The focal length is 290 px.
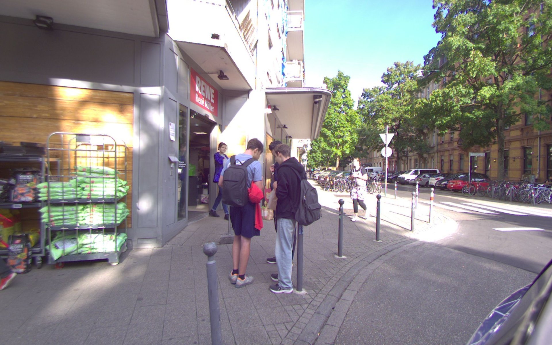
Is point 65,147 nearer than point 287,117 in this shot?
Yes

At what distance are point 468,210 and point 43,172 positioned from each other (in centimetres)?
1295

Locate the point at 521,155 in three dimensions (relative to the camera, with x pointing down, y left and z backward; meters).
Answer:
(-1.18, -21.97, -25.19)

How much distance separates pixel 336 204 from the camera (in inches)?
430

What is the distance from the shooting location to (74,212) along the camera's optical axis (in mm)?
3759

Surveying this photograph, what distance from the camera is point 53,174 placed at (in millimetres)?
4035

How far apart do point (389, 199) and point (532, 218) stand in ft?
18.3

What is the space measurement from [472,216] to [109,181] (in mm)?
10552

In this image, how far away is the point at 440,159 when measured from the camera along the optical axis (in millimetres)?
40919

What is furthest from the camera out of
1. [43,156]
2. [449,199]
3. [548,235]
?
[449,199]

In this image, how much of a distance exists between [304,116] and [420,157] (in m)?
42.8

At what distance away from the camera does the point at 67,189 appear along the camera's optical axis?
12.1 ft

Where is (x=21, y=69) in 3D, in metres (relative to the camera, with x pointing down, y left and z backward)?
(-1.40, 3.66, -4.18)

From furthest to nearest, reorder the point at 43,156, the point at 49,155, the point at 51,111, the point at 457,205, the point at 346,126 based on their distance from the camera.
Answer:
the point at 346,126 > the point at 457,205 > the point at 51,111 > the point at 43,156 > the point at 49,155

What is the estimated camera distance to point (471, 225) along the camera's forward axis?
25.6 ft

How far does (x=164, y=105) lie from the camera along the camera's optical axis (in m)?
4.77

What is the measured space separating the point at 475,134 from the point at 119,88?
24.4m

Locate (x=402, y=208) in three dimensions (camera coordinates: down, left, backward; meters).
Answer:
(1.40, -4.79, -10.45)

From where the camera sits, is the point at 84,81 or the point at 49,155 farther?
the point at 84,81

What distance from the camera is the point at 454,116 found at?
21157 millimetres

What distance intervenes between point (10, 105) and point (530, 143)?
32477 mm

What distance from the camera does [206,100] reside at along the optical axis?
22.1ft
